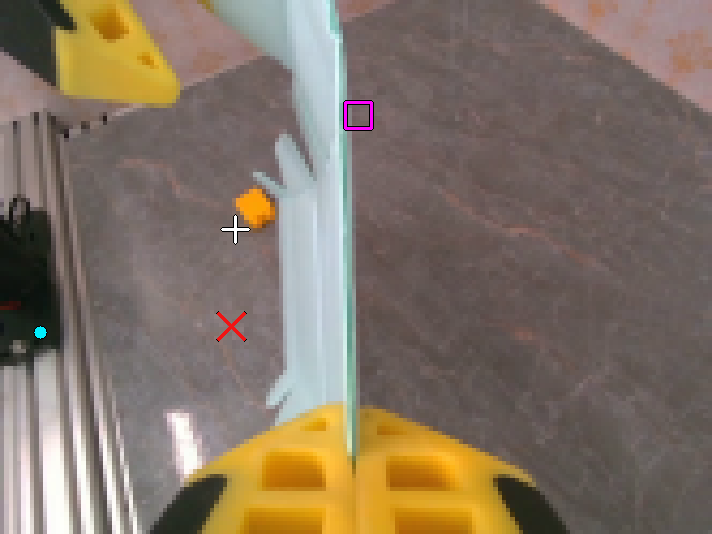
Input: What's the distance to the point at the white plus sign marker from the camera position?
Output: About 488 millimetres
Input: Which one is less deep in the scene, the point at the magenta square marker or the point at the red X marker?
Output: The point at the red X marker
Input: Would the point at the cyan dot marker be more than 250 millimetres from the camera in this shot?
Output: Yes
